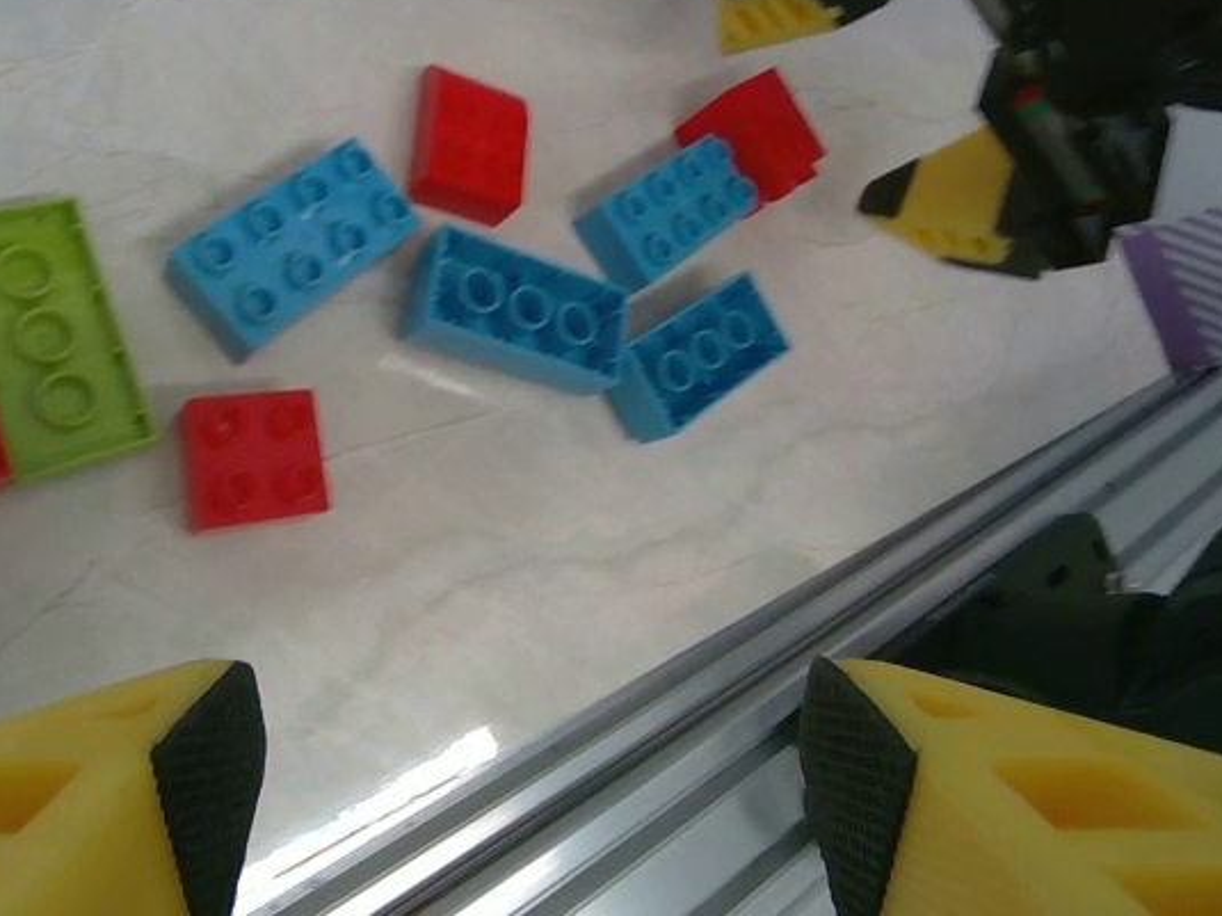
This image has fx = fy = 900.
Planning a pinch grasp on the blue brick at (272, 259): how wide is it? 3.0 cm
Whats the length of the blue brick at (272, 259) 6.5 cm
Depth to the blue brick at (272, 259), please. 23.1 cm
